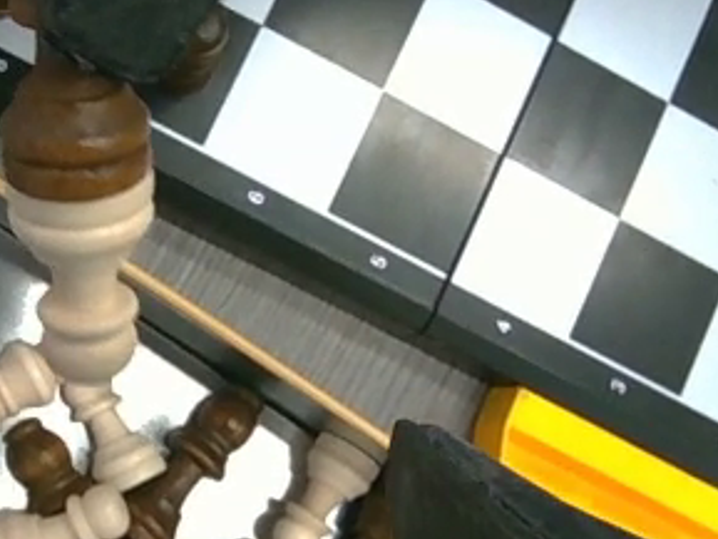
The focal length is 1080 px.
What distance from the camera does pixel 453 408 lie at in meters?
0.270

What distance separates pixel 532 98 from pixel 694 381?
77 millimetres

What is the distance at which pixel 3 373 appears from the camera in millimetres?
217

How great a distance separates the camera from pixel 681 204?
10.91 inches

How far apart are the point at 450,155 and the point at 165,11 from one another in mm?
167

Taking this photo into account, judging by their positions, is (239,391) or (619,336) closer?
(239,391)

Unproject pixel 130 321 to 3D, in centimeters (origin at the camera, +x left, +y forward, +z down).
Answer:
(2.6, 12.0, 0.6)

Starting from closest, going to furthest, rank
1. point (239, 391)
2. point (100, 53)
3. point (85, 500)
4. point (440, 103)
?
point (100, 53), point (85, 500), point (239, 391), point (440, 103)

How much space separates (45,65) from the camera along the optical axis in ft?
0.343

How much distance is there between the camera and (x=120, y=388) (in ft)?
0.787

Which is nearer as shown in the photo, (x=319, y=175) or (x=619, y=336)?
(x=319, y=175)

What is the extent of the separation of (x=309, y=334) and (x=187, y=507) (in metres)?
0.051

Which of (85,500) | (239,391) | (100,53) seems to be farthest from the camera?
(239,391)

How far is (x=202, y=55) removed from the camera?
8.93 inches

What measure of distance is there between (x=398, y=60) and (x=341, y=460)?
0.093 meters

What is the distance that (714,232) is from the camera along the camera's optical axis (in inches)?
11.00

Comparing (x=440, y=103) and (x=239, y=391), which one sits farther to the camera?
(x=440, y=103)

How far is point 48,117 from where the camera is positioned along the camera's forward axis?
0.104 m

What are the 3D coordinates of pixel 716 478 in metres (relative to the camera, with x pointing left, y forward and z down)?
(-0.083, 0.273, 0.050)

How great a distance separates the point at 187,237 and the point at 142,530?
0.070 m

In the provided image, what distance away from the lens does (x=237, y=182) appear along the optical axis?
0.241 m

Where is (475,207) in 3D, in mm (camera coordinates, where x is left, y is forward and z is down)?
(-26, 260, -14)

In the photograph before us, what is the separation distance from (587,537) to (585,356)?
0.164m
